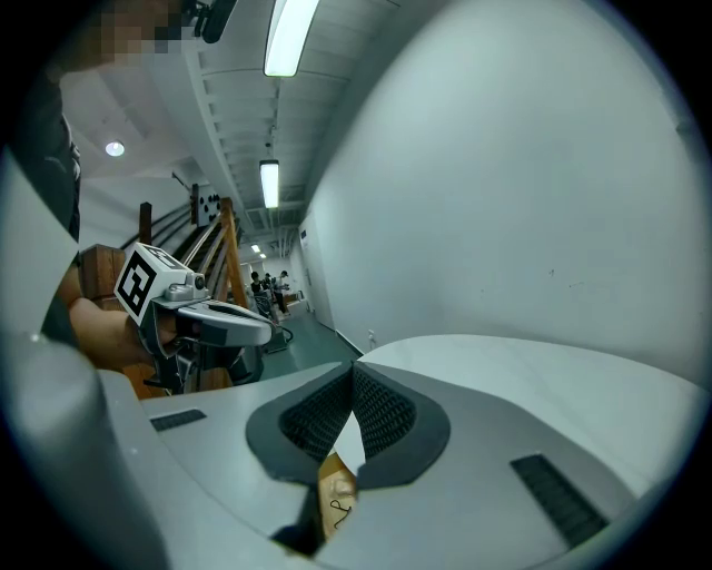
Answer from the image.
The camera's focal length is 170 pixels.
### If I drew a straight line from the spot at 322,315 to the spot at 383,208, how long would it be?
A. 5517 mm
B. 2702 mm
B. 2702 mm

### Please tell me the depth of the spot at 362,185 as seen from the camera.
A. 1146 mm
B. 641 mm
A. 1146 mm

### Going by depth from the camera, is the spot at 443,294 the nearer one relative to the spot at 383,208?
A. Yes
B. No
A. Yes

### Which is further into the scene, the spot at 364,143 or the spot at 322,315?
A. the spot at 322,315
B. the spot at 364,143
A. the spot at 322,315

